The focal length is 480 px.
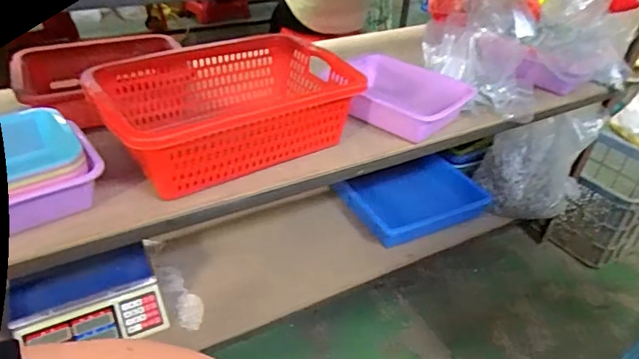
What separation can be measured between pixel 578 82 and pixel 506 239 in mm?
641

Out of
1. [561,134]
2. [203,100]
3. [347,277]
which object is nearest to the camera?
[203,100]

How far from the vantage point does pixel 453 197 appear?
1468 mm

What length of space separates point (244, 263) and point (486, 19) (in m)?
0.929

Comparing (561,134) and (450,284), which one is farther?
(450,284)

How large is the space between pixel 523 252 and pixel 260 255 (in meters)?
1.005

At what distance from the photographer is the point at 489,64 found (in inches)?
48.43

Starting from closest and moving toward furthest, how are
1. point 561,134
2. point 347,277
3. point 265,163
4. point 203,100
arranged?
1. point 265,163
2. point 203,100
3. point 347,277
4. point 561,134

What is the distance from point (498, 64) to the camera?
123.3cm

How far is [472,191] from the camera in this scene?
145.9cm

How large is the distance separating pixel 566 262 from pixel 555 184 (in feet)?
1.166

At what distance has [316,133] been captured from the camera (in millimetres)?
905

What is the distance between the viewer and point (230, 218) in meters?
1.241

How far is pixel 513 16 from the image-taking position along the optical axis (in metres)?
1.273

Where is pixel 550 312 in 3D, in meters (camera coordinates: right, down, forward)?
(0.710, 0.409, 1.473)

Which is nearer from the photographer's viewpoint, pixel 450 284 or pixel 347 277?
pixel 347 277

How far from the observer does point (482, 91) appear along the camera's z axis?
47.65 inches

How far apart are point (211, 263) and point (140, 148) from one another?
494mm

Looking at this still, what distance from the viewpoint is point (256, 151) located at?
814 millimetres

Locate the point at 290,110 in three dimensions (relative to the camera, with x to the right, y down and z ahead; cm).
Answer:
(-4.6, -11.2, 77.2)

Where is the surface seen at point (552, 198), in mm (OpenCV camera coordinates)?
(671, 55, 1379)

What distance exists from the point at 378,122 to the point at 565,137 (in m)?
0.628

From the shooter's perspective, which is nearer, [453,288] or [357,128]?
[357,128]
